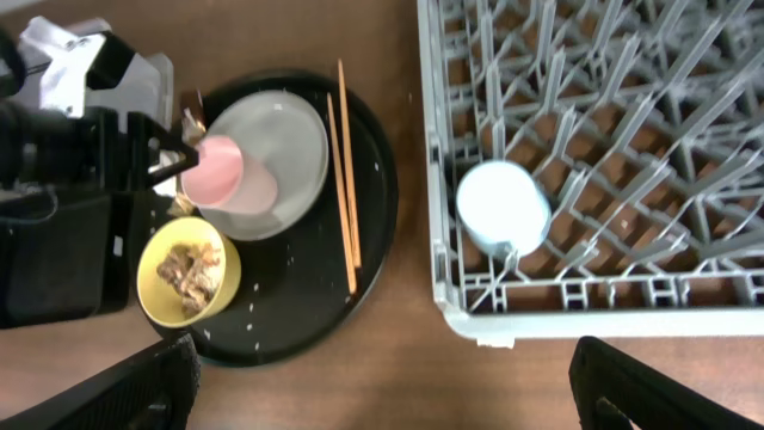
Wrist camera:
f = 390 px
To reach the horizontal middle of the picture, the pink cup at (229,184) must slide right.
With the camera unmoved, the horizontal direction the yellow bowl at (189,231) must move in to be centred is right.
